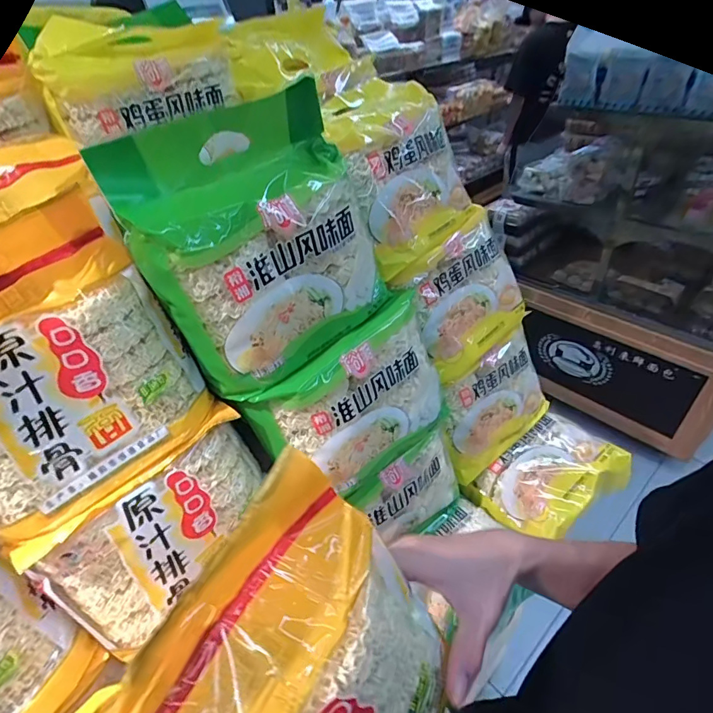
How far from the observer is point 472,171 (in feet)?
7.963

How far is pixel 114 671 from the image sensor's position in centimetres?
40.4

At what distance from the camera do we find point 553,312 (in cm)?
163.9

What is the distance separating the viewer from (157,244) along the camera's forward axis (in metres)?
0.329

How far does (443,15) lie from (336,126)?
7.087 feet

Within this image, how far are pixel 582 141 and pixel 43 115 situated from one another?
1.576 m

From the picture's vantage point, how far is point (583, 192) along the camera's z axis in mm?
1329

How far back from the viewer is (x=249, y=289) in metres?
0.368

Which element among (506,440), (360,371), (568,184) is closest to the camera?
(360,371)

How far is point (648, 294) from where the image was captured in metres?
1.432

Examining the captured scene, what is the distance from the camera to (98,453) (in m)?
0.352

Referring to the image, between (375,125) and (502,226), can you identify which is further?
(502,226)

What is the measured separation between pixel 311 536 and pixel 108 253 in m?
0.286

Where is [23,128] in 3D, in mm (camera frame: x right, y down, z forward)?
(-338, -232, 440)

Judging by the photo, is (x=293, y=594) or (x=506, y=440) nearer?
(x=293, y=594)

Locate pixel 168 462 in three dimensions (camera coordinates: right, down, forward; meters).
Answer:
(-0.165, 0.093, 0.380)

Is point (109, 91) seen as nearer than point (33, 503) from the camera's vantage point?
No

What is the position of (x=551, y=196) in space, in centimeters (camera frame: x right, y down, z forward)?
(65.0, -53.4, 144.5)

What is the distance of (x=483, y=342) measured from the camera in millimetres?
584

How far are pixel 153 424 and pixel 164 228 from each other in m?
0.165

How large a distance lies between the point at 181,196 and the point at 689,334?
1.576 m

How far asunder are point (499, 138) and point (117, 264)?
2.303 metres

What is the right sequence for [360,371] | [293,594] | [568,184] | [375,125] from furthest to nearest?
[568,184]
[375,125]
[360,371]
[293,594]
